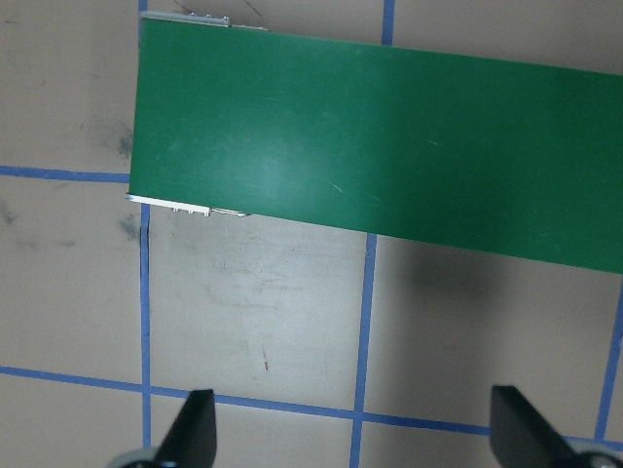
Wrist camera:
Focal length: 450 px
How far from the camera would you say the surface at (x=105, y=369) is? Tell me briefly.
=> Relative to the camera, the surface at (x=105, y=369) sits at a depth of 51.8 cm.
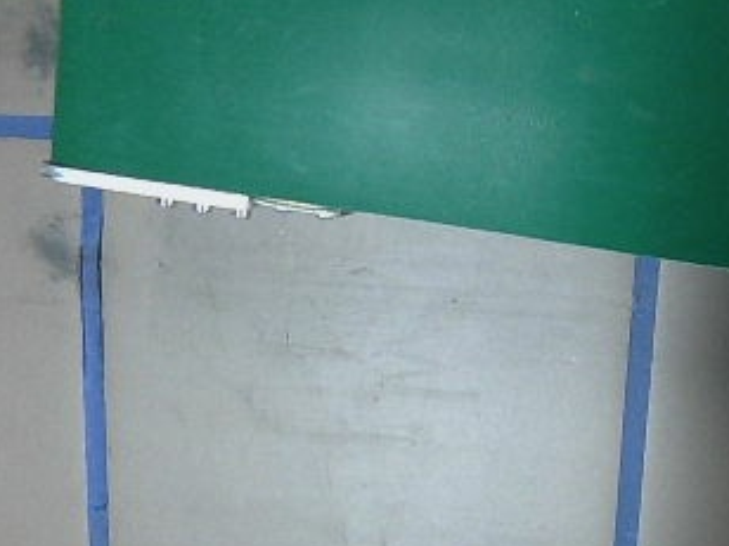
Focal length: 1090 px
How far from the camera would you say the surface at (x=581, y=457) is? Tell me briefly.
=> Relative to the camera, the surface at (x=581, y=457) sits at a depth of 45.9 cm.
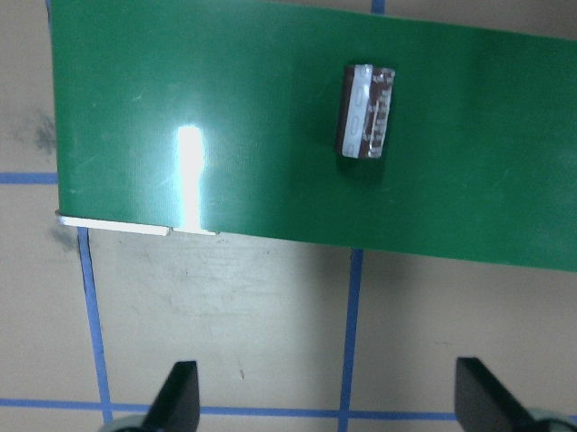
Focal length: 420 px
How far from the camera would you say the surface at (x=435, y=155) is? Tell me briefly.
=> Relative to the camera, the surface at (x=435, y=155) sits at a depth of 27.6 cm.
